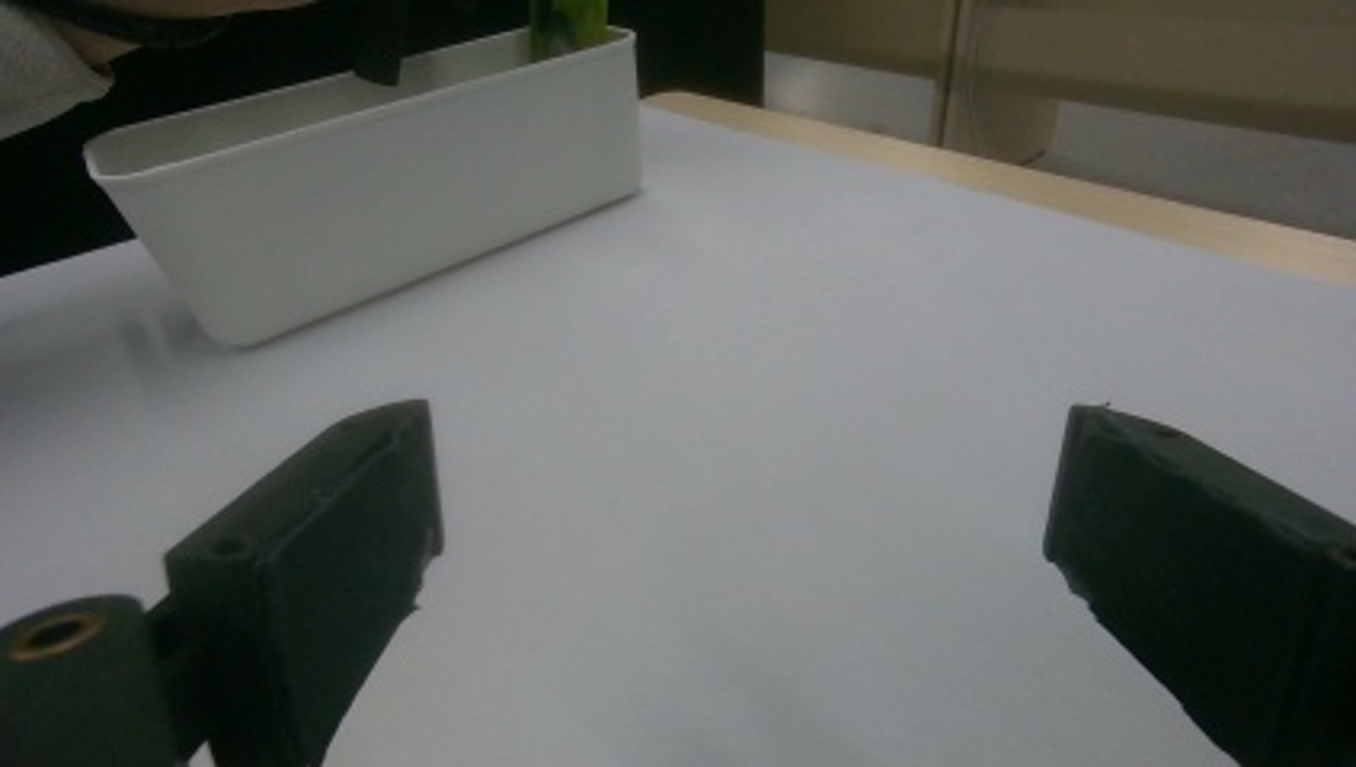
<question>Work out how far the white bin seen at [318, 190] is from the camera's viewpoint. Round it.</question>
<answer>33 centimeters</answer>
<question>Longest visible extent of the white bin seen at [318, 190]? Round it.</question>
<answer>26 centimeters</answer>
